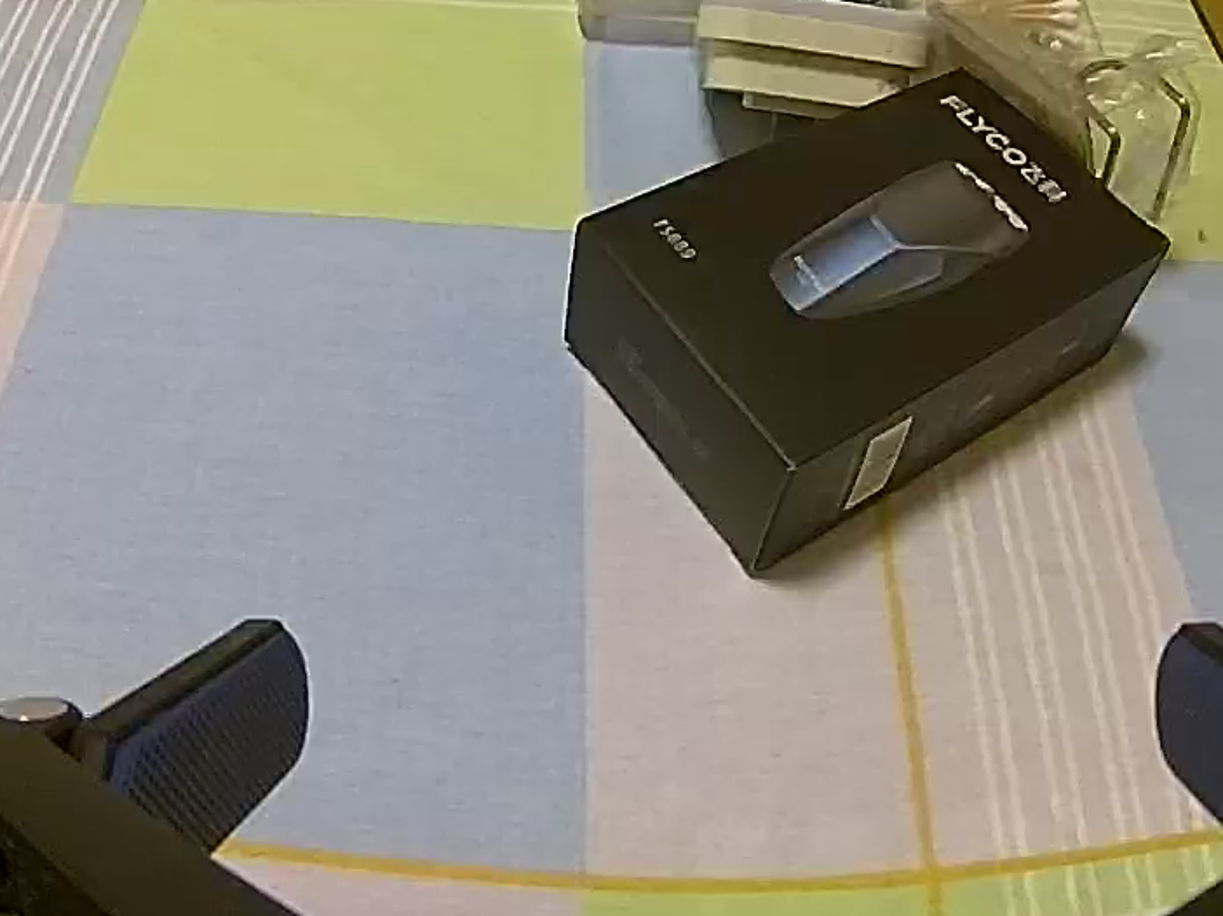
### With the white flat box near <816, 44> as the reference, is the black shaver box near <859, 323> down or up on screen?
down

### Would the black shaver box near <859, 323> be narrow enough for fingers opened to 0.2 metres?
yes

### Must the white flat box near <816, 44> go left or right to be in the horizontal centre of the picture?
left

